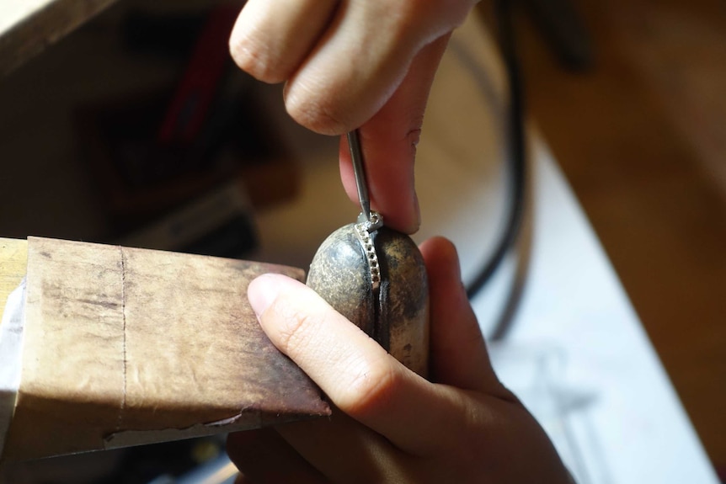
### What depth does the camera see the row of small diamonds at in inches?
9 in

